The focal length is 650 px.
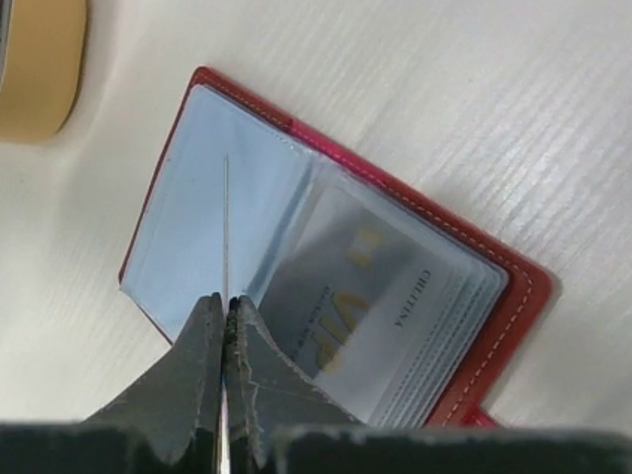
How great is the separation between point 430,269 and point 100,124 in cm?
19.2

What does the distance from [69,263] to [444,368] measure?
0.213m

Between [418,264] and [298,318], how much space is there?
0.047m

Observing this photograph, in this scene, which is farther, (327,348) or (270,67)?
(270,67)

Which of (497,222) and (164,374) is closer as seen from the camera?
(164,374)

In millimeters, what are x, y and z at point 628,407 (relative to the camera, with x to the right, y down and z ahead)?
(72, 40, 160)

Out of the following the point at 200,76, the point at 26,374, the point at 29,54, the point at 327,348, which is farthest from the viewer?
the point at 26,374

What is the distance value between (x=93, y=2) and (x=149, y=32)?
0.054m

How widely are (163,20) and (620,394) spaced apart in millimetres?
220

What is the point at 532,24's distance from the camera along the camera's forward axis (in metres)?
0.175

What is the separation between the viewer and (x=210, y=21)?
0.830 ft

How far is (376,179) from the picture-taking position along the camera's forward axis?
0.203m

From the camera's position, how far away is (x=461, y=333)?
0.573 feet

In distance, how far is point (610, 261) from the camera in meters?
0.163

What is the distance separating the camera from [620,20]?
0.163m

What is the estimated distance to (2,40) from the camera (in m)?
0.318

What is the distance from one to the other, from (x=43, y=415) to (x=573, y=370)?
10.66 inches

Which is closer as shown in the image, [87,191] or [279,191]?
[279,191]

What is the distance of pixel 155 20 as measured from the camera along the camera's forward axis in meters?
0.275

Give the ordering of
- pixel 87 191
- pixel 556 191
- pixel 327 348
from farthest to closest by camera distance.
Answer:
pixel 87 191 > pixel 327 348 > pixel 556 191

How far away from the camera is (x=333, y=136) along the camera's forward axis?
21.4 centimetres

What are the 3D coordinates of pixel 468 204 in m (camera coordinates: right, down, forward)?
(0.042, -0.009, 0.185)

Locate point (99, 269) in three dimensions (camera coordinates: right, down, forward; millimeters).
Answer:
(-104, 15, 299)
